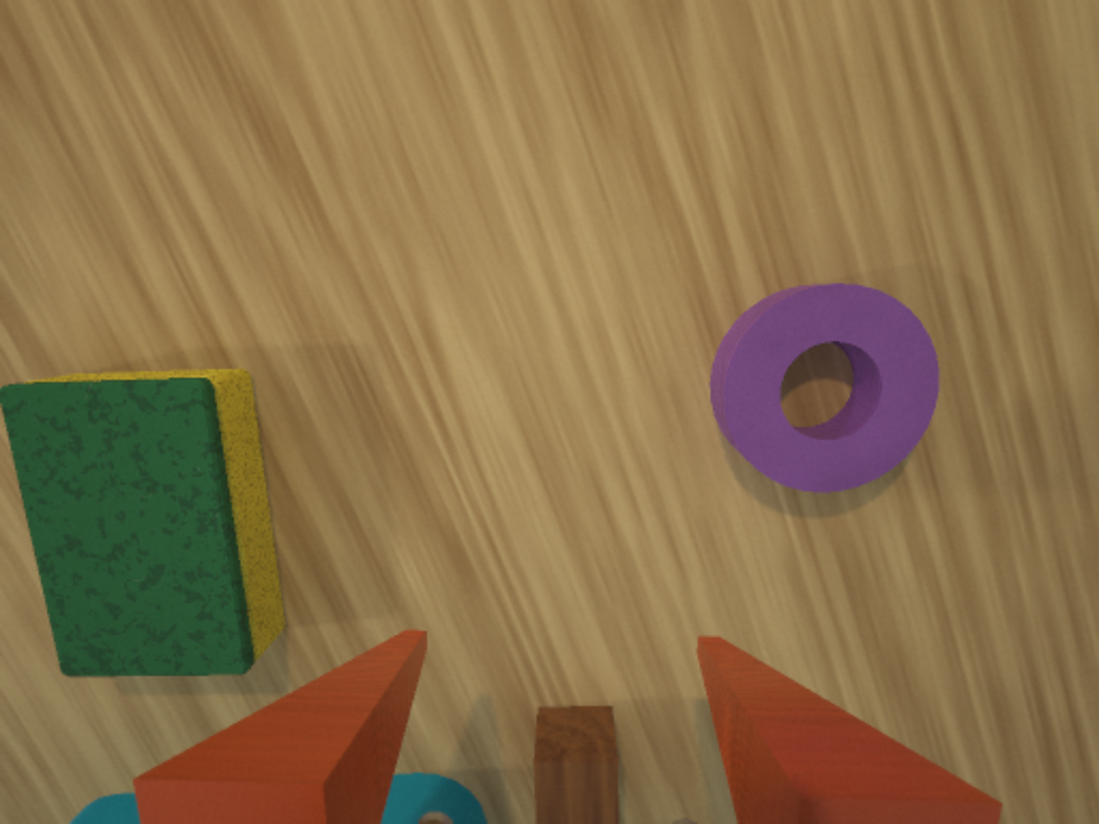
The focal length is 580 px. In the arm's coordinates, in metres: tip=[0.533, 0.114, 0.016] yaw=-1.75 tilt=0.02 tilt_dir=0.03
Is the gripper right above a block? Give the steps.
Block: pixel (576, 764)
Where the gripper would land: (563, 530)
Error right in the picture ≈ 0.005 m
Error up in the picture ≈ -0.075 m
Picture right, in the arm's axes = (cos(yaw), sin(yaw)) = (cos(-1.75), sin(-1.75)) = (-0.178, -0.984)
Picture up, in the arm's axes = (-sin(yaw), cos(yaw)) = (0.984, -0.178)
Move = error right × picture right + error up × picture up = 0.005 × (-0.178, -0.984) + (-0.075) × (0.984, -0.178) = (-0.075, 0.008) m
Target = tip + move = (0.533, 0.114) + (-0.075, 0.008) = (0.458, 0.122) m
Distance to move = √((-0.075)² + 0.008²) = 0.075 m
Lined up (within 0.02 m)? 0.075 ≥ 0.02, so no
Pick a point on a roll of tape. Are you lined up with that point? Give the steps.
Roll of tape: pixel (872, 404)
Where the gripper would land: (563, 530)
Error right in the picture ≈ 0.100 m
Error up in the picture ≈ 0.053 m
Picture right, in the arm's axes = (cos(yaw), sin(yaw)) = (cos(-1.75), sin(-1.75)) = (-0.178, -0.984)
Picture up, in the arm's axes = (-sin(yaw), cos(yaw)) = (0.984, -0.178)
Move = error right × picture right + error up × picture up = 0.100 × (-0.178, -0.984) + 0.053 × (0.984, -0.178) = (0.034, -0.108) m
Target = tip + move = (0.533, 0.114) + (0.034, -0.108) = (0.567, 0.006) m
Distance to move = √(0.034² + (-0.108)²) = 0.113 m
Lined up (within 0.02 m)? 0.113 ≥ 0.02, so no
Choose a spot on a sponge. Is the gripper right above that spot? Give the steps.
Sponge: pixel (149, 520)
Where the gripper would land: (563, 530)
Error right in the picture ≈ -0.136 m
Error up in the picture ≈ 0.014 m
Picture right, in the arm's axes = (cos(yaw), sin(yaw)) = (cos(-1.75), sin(-1.75)) = (-0.178, -0.984)
Picture up, in the arm's axes = (-sin(yaw), cos(yaw)) = (0.984, -0.178)
Move = error right × picture right + error up × picture up = -0.136 × (-0.178, -0.984) + 0.014 × (0.984, -0.178) = (0.038, 0.131) m
Target = tip + move = (0.533, 0.114) + (0.038, 0.131) = (0.571, 0.245) m
Distance to move = √(0.038² + 0.131²) = 0.136 m
Lined up (within 0.02 m)? 0.136 ≥ 0.02, so no
